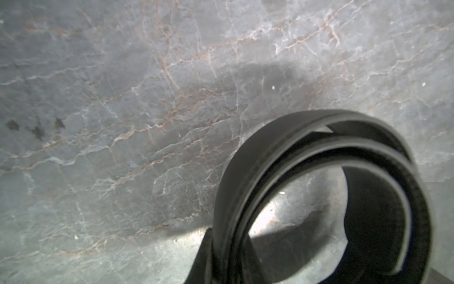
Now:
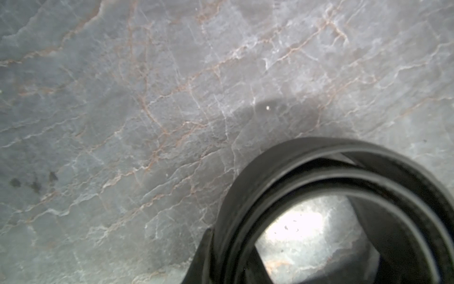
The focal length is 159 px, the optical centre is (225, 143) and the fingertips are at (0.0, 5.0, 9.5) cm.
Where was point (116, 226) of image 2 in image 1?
[125, 180]
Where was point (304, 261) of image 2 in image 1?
[286, 219]
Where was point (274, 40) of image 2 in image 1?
[285, 29]
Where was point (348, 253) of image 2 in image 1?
[319, 215]
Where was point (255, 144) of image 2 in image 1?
[259, 118]
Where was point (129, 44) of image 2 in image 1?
[156, 3]
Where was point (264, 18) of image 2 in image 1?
[279, 8]
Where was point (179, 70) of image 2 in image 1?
[201, 39]
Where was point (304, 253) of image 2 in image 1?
[287, 212]
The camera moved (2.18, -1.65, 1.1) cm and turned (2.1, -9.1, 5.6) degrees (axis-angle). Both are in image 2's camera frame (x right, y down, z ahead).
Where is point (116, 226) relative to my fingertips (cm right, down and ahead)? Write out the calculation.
Same point in image 1: (125, 180)
Lens distortion: small
Without the rotation = (125, 180) rotated by (-2.1, 9.1, -5.6) degrees = (160, 191)
Shift in x = 160 - 116 = 44 px
Pixels from centre = 160 - 225 = -65 px
Depth = (focal length * move right - pixels from centre * move ahead) / shift = (159 * 2.18 - (-65) * 1.1) / 44 = (346.62 - (-71.5)) / 44 = 418.12 / 44 = 9.5 cm
Right of the camera: about -6.5 cm
Down from the camera: about 4.7 cm
From the fingertips = (right, down, depth) - fingertips = (-6.5, 4.7, 9.5) - (0.0, 5.0, 9.5) = (-6.5, -0.3, 0.0) cm
Would the fingertips close on that exact spot? no
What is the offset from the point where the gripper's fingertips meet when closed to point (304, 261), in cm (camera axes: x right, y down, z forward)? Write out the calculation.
Same point in image 1: (286, 219)
Lens distortion: small
Without the rotation = (286, 219) rotated by (-2.1, 9.1, -5.6) degrees = (327, 225)
Shift in y = 225 - 261 = -36 px
Pixels from centre = 225 - 143 = 82 px
Depth = (focal length * move down - pixels from centre * move ahead) / shift = (159 * (-1.65) - 82 * 1.1) / (-36) = (-262.35 - 90.2) / (-36) = -352.55 / (-36) = 9.8 cm
Right of the camera: about 4.9 cm
Down from the camera: about 6.8 cm
From the fingertips = (right, down, depth) - fingertips = (4.9, 6.8, 9.8) - (0.0, 5.0, 9.5) = (4.9, 1.8, 0.3) cm
Would the fingertips close on that exact spot? maybe
